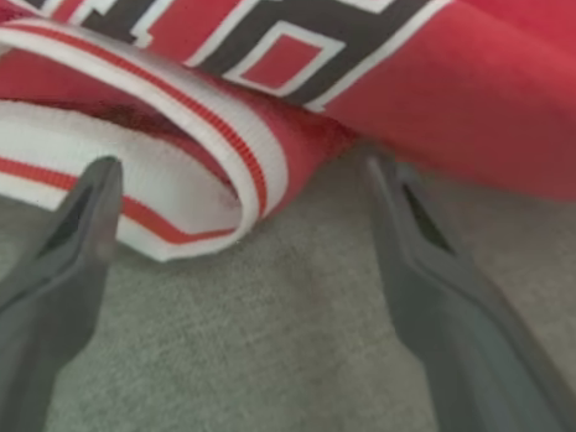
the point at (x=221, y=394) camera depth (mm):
117
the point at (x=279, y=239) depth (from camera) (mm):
140
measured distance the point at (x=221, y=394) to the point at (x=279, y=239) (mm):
38
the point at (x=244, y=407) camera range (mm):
117
